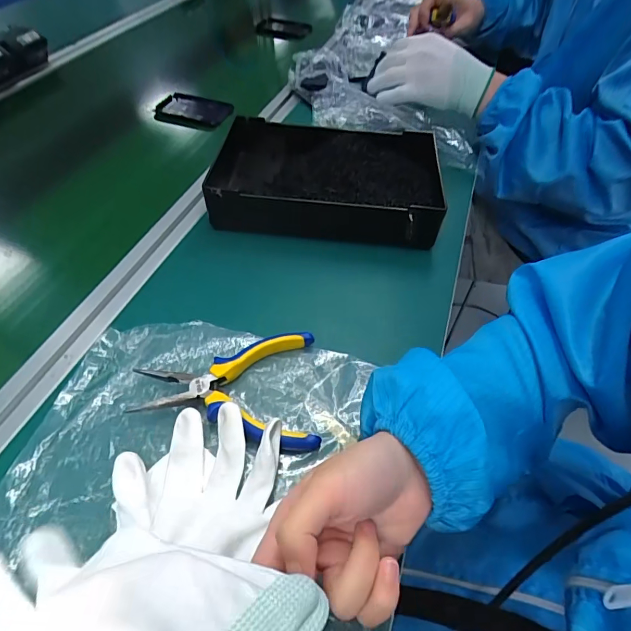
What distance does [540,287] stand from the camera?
1.048 feet

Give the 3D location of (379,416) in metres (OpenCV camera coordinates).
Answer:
(0.040, 0.063, 0.261)

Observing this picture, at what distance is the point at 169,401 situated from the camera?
0.326 metres

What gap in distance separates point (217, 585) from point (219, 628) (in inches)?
0.50

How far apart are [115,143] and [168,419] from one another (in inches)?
46.72

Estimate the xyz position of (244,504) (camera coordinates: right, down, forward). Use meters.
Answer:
(-0.047, 0.125, 0.277)

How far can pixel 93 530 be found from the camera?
27.9 centimetres

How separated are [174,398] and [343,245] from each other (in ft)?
0.800

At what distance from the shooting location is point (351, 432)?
0.330 meters

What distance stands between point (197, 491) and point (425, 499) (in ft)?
0.516

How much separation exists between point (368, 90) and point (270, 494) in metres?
0.537

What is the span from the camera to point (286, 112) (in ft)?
2.269

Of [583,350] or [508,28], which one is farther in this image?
[508,28]

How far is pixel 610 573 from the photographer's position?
0.673ft

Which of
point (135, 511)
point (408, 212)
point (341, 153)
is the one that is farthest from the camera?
point (341, 153)

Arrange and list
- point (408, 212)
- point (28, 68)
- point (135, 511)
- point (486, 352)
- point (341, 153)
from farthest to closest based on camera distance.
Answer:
point (28, 68) → point (341, 153) → point (408, 212) → point (486, 352) → point (135, 511)

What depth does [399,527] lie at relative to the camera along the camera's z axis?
22.8 cm

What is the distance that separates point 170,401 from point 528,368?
0.266 meters

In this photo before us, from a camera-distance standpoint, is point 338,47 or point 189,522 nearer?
point 189,522

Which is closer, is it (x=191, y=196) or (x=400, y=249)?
(x=400, y=249)

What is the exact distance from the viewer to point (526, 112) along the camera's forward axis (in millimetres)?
515

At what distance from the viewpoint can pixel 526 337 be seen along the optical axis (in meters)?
0.301

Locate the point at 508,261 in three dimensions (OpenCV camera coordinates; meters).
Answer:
(0.366, -0.103, 0.790)
